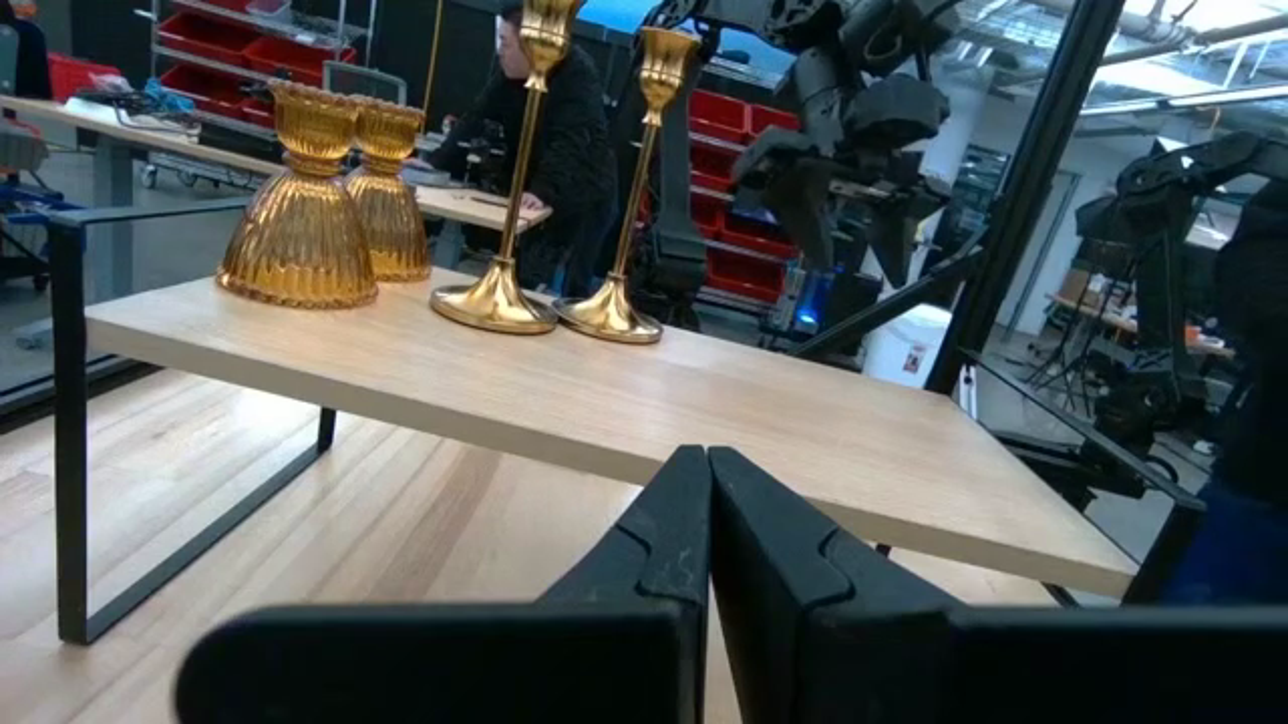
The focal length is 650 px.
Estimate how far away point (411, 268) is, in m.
0.373
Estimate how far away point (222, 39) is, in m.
4.554
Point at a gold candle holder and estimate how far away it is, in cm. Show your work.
Pixel: (296, 258)
Edge pixels: (290, 307), (349, 100)
Apparent size = √((349 - 290)² + (307 - 100)²) = 215 px
Real size ≈ 9.6 cm
Depth = focal length × real size / apparent size = 650 × 9.6 / 215 = 29.0 cm
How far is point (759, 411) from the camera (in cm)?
31.3
